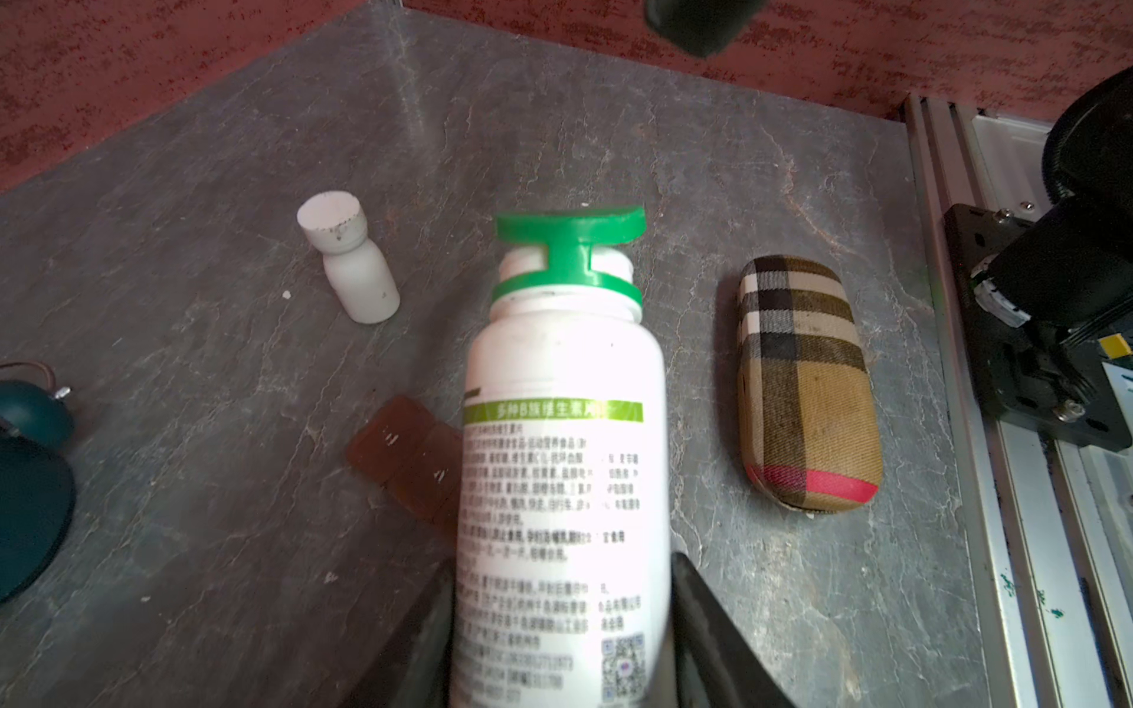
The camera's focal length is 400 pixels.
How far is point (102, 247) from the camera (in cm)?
29.4
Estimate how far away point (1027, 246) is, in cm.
25.2
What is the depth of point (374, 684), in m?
0.062
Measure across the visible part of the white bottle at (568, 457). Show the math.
Real size: about 4.3 cm
Edges: (464, 460), (667, 456)
Size in the image = sqrt((667 - 464)^2 + (460 - 456)^2) = 203 px
